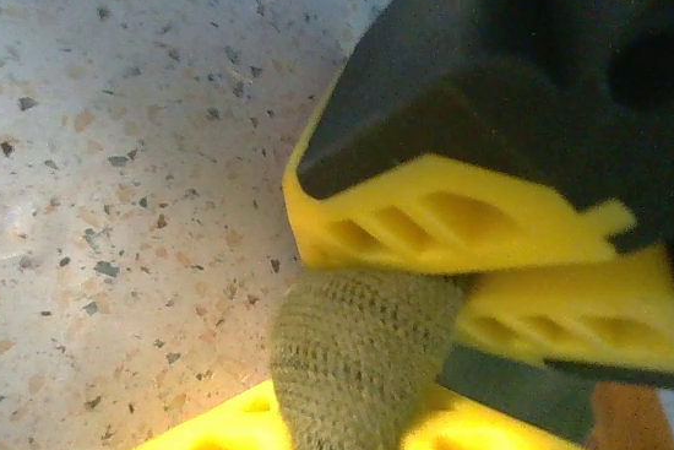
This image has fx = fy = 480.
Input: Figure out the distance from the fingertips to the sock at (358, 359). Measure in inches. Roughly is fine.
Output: 1 in
